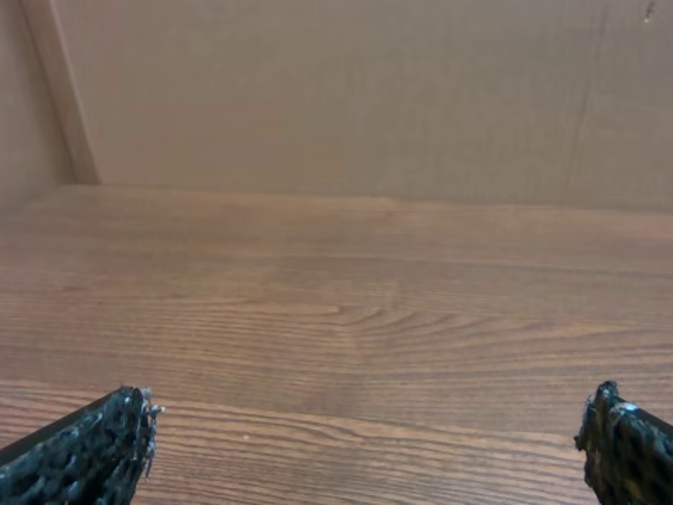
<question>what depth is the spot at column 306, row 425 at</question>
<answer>30.2 centimetres</answer>
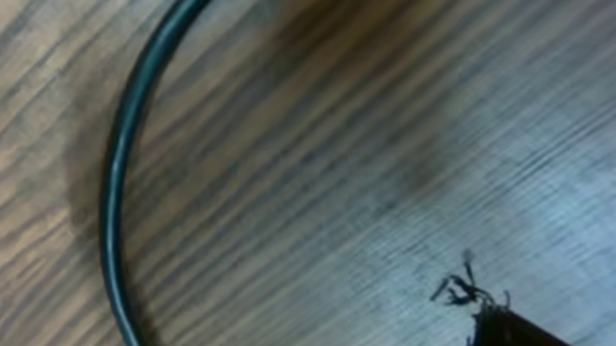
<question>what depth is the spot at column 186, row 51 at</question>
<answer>10.9 centimetres</answer>
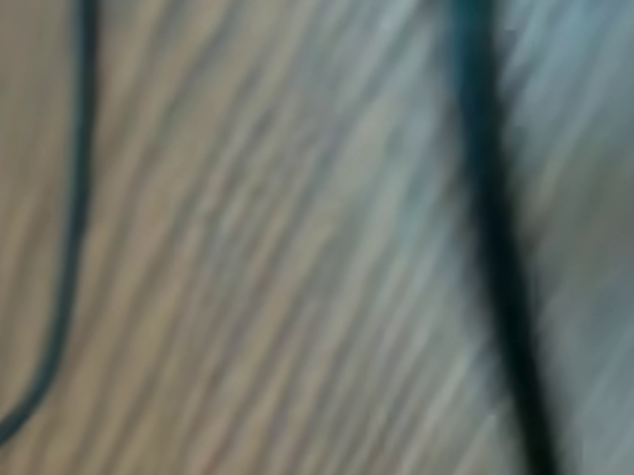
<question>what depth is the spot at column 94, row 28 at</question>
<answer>20.4 centimetres</answer>
